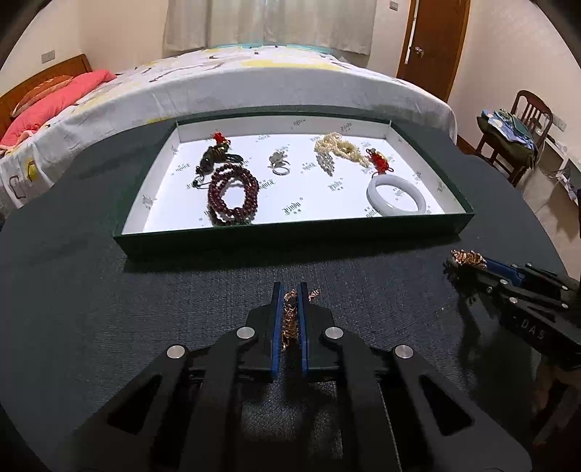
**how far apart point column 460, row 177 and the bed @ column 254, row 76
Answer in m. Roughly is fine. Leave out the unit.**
0.45

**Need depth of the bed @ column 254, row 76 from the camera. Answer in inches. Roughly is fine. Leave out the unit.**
15

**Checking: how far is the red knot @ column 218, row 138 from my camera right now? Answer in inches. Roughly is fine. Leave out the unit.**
10

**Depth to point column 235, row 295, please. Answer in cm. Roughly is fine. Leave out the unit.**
14

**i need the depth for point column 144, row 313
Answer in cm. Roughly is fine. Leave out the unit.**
13

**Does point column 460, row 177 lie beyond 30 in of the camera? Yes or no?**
no

